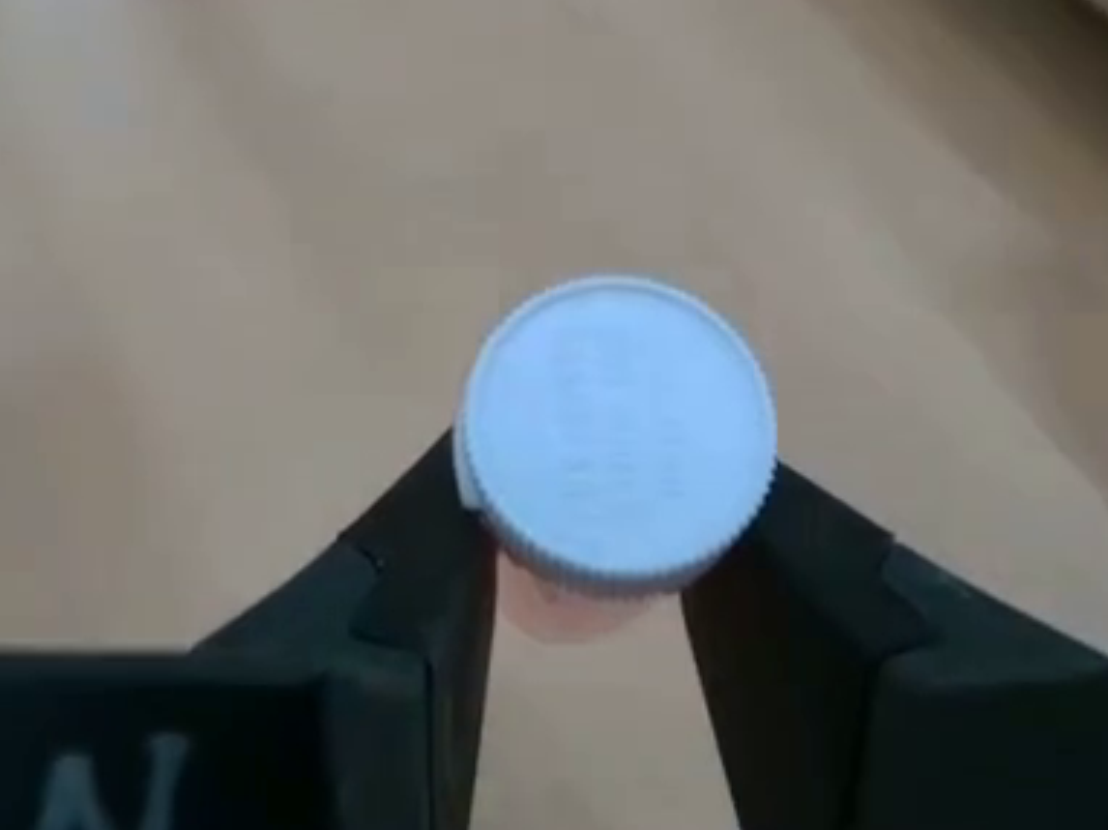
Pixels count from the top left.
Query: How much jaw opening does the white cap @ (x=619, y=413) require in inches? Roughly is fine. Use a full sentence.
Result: The estimated width of the white cap @ (x=619, y=413) is 1 inch.
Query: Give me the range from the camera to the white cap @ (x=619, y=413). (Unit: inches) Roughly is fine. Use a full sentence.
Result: Relative to the camera, the white cap @ (x=619, y=413) sits at a depth of 3 inches.
